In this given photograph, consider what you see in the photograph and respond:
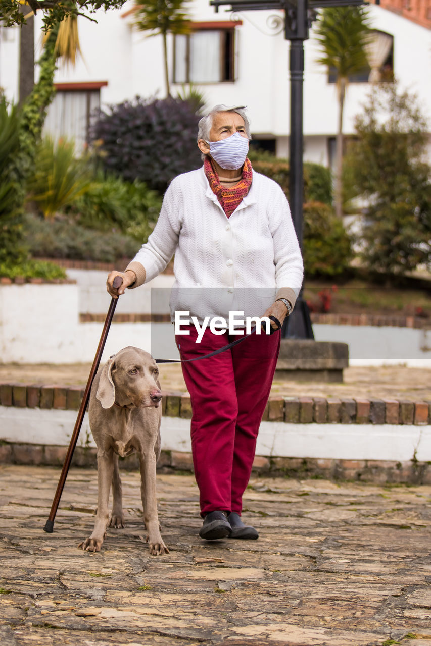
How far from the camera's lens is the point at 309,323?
731cm

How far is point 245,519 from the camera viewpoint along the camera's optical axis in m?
4.40

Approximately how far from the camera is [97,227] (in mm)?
12812

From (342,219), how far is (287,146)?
7799 millimetres

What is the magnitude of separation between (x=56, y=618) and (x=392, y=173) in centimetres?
1379

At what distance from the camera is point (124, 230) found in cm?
1348

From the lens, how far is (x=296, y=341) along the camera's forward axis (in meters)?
7.13

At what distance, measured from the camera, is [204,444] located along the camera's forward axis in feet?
12.7

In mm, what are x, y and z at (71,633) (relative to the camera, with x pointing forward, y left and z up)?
(2605, 446, -961)

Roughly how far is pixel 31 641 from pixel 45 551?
1033mm

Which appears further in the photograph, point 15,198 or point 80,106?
point 80,106

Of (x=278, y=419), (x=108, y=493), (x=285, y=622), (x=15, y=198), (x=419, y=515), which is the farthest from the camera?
(x=15, y=198)

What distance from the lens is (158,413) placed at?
3.92 m

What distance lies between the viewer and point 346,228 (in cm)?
1633

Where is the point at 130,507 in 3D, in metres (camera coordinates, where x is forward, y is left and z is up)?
(4.52, 0.46, -1.00)

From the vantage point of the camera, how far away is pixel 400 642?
2.61m

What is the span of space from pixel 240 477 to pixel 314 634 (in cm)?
148

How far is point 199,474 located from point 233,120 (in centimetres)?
166

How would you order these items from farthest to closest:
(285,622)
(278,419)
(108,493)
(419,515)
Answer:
1. (278,419)
2. (419,515)
3. (108,493)
4. (285,622)

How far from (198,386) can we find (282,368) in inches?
133

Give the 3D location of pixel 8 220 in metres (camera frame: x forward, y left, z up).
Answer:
(9.34, 2.30, 1.14)

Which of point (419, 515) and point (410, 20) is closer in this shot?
point (419, 515)

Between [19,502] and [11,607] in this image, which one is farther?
[19,502]
